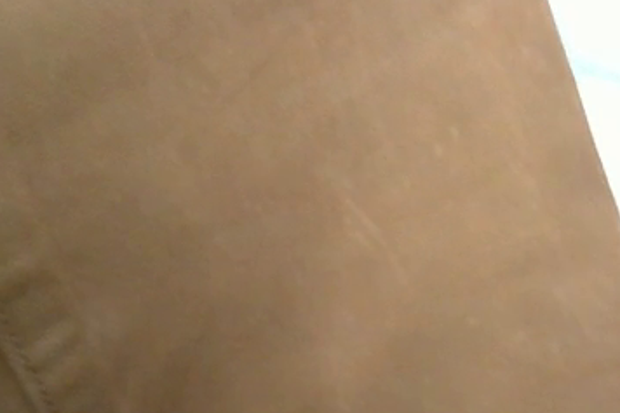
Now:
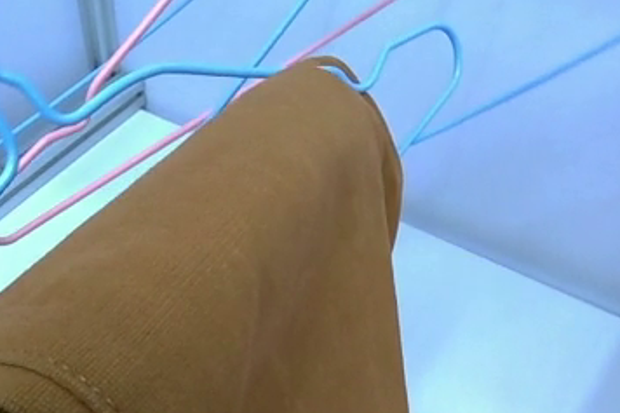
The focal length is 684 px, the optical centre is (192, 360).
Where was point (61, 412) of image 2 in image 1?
moved
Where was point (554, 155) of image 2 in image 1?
out of view
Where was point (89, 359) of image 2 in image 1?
moved
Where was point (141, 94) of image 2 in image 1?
out of view
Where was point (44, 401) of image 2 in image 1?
moved
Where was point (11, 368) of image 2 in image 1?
moved
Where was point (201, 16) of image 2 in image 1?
out of view
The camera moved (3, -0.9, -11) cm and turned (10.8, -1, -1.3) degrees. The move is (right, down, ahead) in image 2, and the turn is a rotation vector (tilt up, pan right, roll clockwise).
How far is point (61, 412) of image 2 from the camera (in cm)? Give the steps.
In image 1: it moved, so can't triangulate
Depth by eye ≈ 8.8 cm
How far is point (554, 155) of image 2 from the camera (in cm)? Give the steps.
In image 1: out of view, so can't triangulate
Depth by eye ≈ 62.7 cm
